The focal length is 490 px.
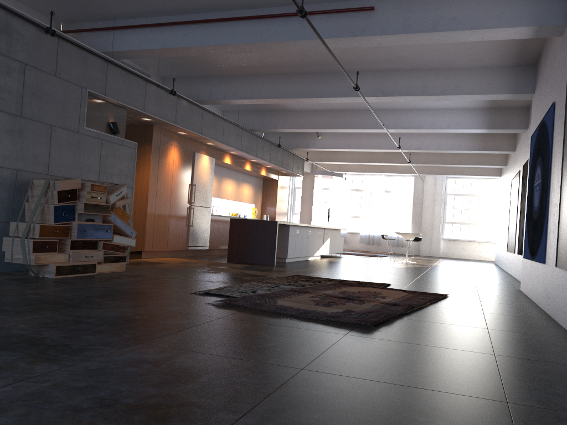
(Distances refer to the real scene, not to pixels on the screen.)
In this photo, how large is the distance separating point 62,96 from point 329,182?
18235mm

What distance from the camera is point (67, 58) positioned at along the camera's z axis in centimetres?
708

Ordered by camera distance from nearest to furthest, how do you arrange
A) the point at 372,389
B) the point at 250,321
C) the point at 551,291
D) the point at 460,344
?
the point at 372,389 < the point at 460,344 < the point at 250,321 < the point at 551,291

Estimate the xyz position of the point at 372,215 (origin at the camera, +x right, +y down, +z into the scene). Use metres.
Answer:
(3.29, -0.37, 23.75)

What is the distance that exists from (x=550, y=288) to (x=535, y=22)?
10.6 feet

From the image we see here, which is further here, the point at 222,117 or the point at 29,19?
the point at 222,117

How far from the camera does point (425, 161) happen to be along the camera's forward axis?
57.8 ft

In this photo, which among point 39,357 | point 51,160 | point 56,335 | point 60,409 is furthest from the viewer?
point 51,160

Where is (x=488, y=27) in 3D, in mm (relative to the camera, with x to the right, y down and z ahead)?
(2291, -2439, 6122)

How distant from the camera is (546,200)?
254 inches

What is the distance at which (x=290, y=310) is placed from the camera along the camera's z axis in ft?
15.6

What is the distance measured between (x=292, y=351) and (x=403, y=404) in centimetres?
104

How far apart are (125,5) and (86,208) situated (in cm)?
316

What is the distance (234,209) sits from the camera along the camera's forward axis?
15.3 m

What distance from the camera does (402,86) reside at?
930 cm

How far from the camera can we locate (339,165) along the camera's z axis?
21.6 meters

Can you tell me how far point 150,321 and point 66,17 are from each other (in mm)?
6335

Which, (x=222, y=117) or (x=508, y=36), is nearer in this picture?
(x=508, y=36)

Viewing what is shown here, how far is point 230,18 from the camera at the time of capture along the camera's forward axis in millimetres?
7137

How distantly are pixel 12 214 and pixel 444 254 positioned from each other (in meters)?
19.5

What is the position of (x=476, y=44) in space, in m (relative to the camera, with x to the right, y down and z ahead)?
(2.76, -2.87, 7.86)

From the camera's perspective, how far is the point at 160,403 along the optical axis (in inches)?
84.9

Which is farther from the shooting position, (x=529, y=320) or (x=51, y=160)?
(x=51, y=160)
